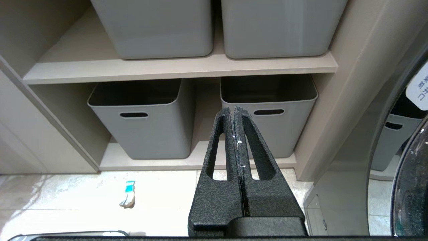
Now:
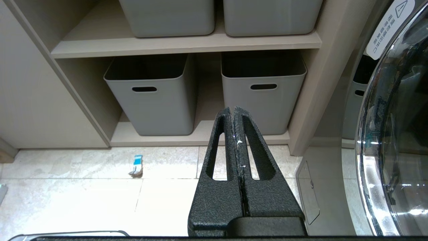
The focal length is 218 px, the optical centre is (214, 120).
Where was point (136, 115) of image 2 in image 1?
[127, 140]
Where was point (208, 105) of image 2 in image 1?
[206, 123]
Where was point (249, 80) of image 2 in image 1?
[252, 106]
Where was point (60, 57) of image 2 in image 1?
[34, 83]
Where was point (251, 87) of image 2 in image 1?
[255, 112]
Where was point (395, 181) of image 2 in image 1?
out of view
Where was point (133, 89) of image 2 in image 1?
[121, 115]
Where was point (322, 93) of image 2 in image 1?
[336, 122]
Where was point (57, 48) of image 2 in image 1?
[31, 73]
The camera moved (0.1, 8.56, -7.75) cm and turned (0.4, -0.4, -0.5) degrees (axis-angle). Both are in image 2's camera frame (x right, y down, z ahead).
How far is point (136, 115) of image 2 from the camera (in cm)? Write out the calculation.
Same point in image 1: (127, 140)
Lens distortion: small
Without the rotation = (127, 140) rotated by (-0.4, 0.4, 0.5) degrees = (129, 141)
Disparity in y = 141 − 115 = 26 px
Pixels from centre = 141 − 120 = 21 px
Depth = (focal length × move down − pixels from centre × move ahead) ÷ disparity = (218 × 8.56 − 21 × (-7.75)) ÷ 26 = (1866.08 − (-162.75)) ÷ 26 = 2028.83 ÷ 26 = 78.0 cm
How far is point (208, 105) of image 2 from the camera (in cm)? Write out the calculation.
Same point in image 1: (206, 123)
Lens distortion: small
Without the rotation = (206, 123) rotated by (-0.4, 0.4, 0.5) degrees = (207, 124)
Disparity in y = 124 − 105 = 19 px
Pixels from centre = 124 − 120 = 4 px
Depth = (focal length × move down − pixels from centre × move ahead) ÷ disparity = (218 × 8.56 − 4 × (-7.75)) ÷ 19 = (1866.08 − (-31)) ÷ 19 = 1897.08 ÷ 19 = 99.8 cm
